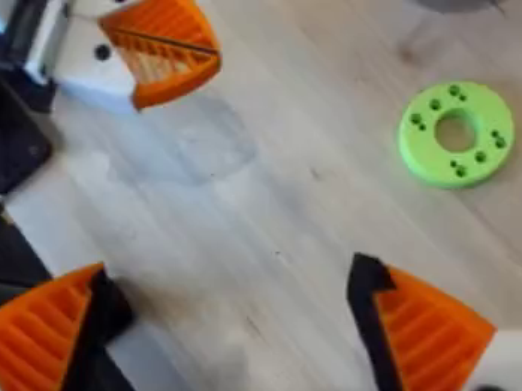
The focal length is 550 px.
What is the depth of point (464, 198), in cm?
46.9
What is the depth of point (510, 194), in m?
0.464
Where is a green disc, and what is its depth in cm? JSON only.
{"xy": [447, 170], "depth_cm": 45.4}
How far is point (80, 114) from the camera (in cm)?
53.4
